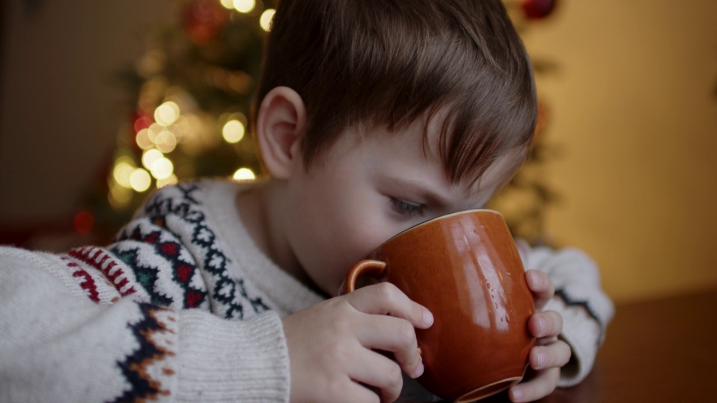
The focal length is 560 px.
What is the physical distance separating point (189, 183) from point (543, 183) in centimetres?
184

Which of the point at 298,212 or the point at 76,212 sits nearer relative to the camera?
the point at 298,212

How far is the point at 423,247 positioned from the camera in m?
0.59

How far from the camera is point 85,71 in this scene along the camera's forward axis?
404cm

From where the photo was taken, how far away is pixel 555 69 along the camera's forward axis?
2193 millimetres

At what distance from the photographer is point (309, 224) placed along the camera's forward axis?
2.69 ft

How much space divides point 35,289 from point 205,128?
6.68 feet

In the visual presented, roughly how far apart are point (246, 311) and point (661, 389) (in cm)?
54

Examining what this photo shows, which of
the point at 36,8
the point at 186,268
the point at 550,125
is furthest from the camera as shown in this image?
the point at 36,8

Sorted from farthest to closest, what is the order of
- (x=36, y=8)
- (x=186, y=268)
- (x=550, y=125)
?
(x=36, y=8) > (x=550, y=125) > (x=186, y=268)

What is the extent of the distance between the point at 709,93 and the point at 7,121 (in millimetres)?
4411

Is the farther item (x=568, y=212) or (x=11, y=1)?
(x=11, y=1)

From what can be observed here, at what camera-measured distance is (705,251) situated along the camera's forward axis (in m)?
2.48

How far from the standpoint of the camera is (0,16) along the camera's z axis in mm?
3979

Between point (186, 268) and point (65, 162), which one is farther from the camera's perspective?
point (65, 162)

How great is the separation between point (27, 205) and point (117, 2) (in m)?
1.65

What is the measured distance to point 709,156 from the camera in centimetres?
241

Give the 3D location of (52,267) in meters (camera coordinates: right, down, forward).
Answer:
(-0.33, 0.07, 0.61)

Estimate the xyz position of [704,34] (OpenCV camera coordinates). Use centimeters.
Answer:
(141, -68, 230)

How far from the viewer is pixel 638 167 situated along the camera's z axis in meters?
2.66

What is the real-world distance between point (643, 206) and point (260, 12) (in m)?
1.95

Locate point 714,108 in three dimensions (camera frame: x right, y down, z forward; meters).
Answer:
(1.48, -0.39, 2.35)

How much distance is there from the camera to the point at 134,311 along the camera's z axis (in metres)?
0.53
